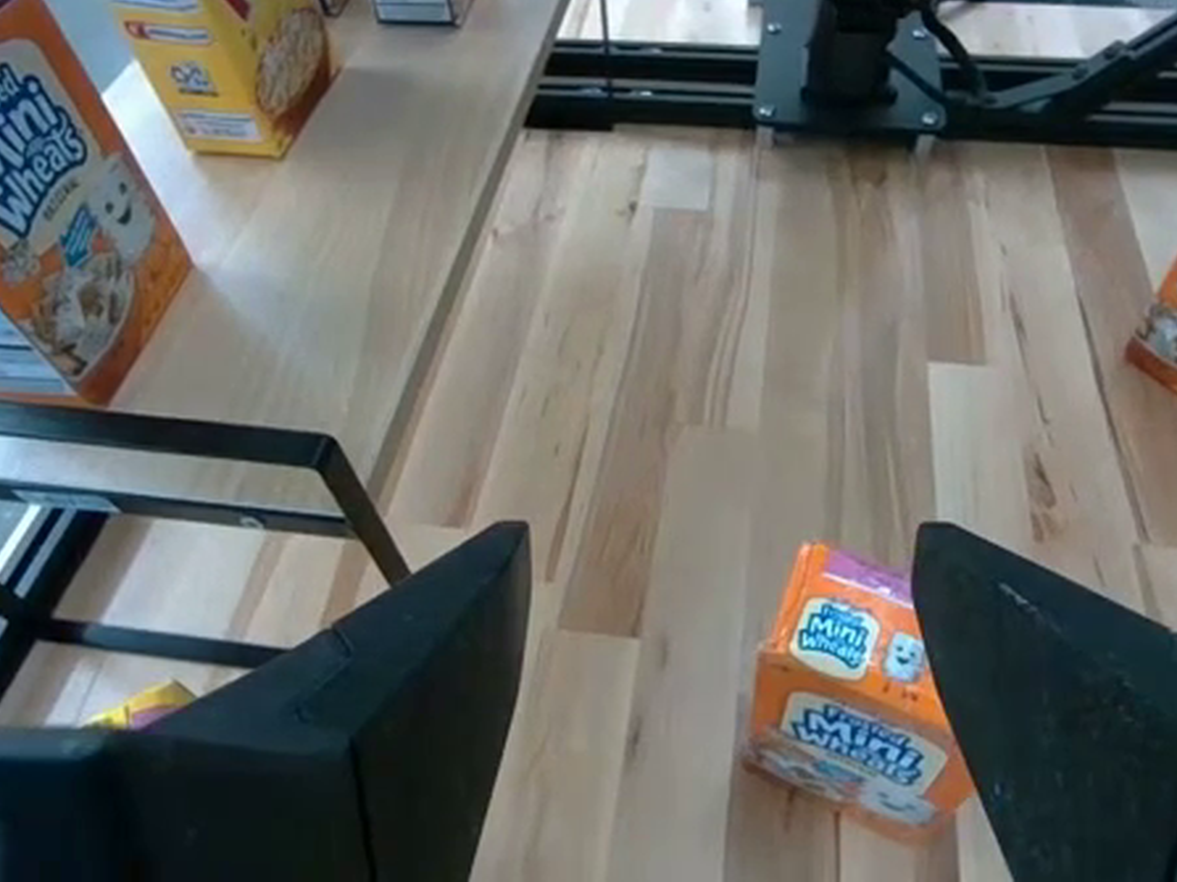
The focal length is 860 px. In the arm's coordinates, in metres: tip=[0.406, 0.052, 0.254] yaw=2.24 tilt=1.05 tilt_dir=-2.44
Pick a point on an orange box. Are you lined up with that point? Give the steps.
Orange box: pixel (864, 680)
Where the gripper would land, going straight down: below the picture
Gap right in the picture ≈ 0.040 m
Gap up in the picture ≈ 0.041 m
Picture right, in the arm's axes = (cos(yaw), sin(yaw)) = (cos(2.24), sin(2.24)) = (-0.620, 0.784)
Picture up, in the arm's axes = (-sin(yaw), cos(yaw)) = (-0.784, -0.620)
Move = gap right × picture right + gap up × picture up = 0.040 × (-0.620, 0.784) + 0.041 × (-0.784, -0.620) = (-0.057, 0.006) m
Target = tip + move = (0.406, 0.052) + (-0.057, 0.006) = (0.349, 0.058) m
Distance to move = √((-0.057)² + 0.006²) = 0.057 m
Lined up (within 0.02 m)? 0.057 ≥ 0.02, so no
